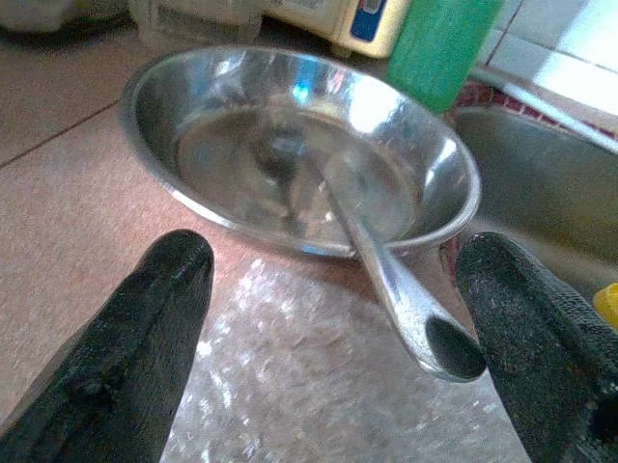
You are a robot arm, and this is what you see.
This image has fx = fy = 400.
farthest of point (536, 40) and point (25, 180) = point (536, 40)
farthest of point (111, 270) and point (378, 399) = point (111, 270)
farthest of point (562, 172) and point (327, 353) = point (562, 172)
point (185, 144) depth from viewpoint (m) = 0.18
